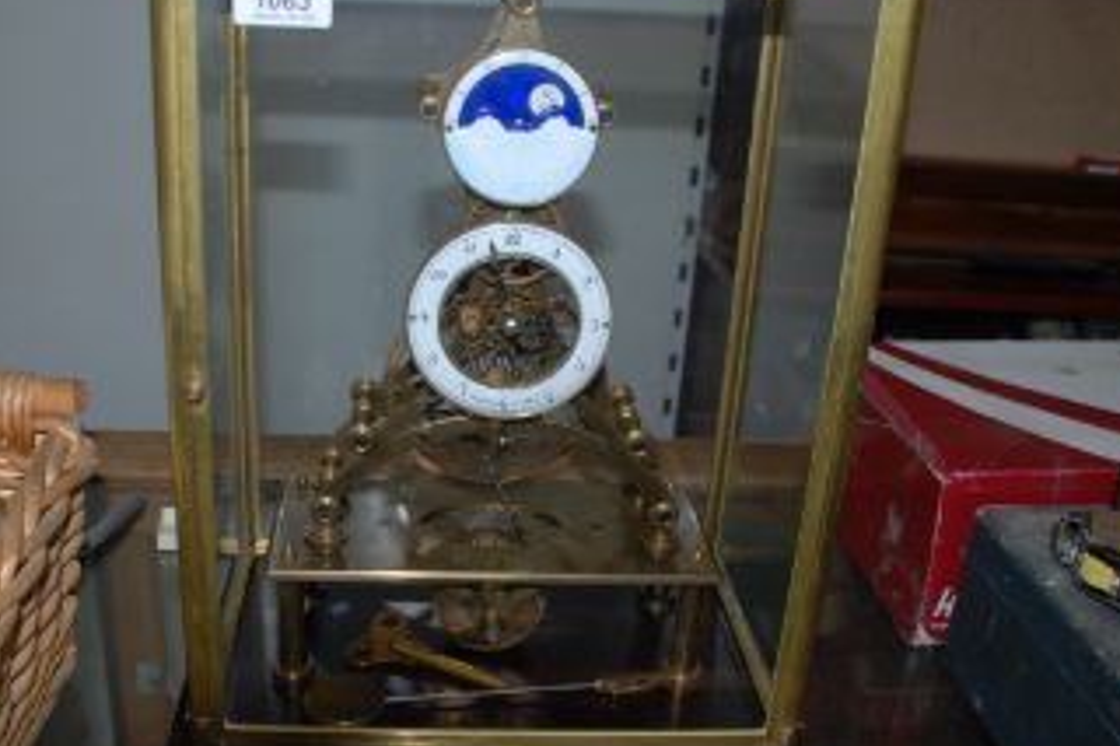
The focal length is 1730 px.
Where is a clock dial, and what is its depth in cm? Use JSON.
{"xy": [509, 320], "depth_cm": 88.6}
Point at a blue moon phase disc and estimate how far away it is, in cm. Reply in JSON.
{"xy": [519, 127], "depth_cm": 83.0}
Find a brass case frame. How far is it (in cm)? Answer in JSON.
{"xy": [194, 320], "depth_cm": 78.4}
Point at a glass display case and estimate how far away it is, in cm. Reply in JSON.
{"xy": [512, 313], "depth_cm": 88.5}
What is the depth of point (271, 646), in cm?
94.2
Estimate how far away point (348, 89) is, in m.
0.978
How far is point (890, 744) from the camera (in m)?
0.955
